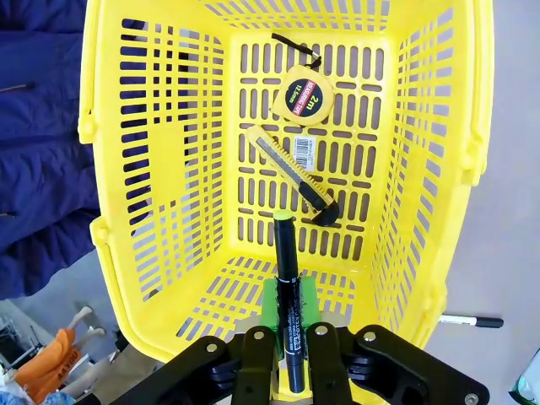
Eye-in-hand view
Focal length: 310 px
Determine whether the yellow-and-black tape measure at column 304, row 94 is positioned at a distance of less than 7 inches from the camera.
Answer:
no
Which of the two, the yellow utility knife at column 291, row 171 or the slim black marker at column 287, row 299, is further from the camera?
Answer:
yellow utility knife
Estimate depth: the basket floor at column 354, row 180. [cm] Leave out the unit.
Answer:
33.3
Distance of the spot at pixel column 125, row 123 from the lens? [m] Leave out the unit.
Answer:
0.232
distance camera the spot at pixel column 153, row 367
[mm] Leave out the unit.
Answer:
1576
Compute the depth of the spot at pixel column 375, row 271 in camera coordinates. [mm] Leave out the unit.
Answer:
317
